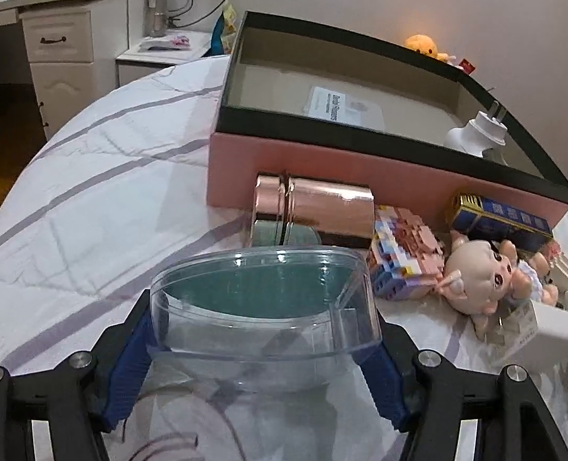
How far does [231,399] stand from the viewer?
0.105m

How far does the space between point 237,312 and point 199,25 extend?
4.670 feet

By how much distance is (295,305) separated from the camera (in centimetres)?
8.4

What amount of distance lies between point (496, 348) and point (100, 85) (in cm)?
117.8

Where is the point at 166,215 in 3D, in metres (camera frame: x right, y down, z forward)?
(-0.059, -0.007, 0.155)

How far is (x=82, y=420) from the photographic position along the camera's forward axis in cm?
5.0

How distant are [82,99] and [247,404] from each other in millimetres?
1145

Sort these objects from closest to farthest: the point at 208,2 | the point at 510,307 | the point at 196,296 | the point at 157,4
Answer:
1. the point at 196,296
2. the point at 510,307
3. the point at 157,4
4. the point at 208,2

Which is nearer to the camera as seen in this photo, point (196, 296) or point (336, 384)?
point (196, 296)

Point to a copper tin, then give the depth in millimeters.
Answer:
(312,209), 128 millimeters

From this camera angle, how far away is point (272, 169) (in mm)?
154

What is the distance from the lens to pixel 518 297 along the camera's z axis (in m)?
0.137

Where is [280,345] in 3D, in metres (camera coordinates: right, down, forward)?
(-0.001, 0.029, 0.079)

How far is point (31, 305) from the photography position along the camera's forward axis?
4.08 inches

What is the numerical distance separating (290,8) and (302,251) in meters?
1.347

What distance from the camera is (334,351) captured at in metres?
0.078

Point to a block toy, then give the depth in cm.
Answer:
(404, 251), 14.9 cm

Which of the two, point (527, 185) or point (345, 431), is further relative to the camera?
point (527, 185)

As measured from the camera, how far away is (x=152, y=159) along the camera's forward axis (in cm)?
18.0

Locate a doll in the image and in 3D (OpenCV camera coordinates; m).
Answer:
(483, 280), at (0.103, 0.027, 0.142)
